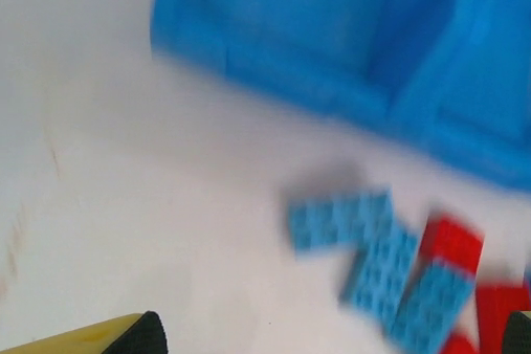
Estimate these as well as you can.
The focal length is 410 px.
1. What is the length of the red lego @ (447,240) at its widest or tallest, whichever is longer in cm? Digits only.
4.3
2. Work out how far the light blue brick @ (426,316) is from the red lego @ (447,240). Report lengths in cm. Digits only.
5.6
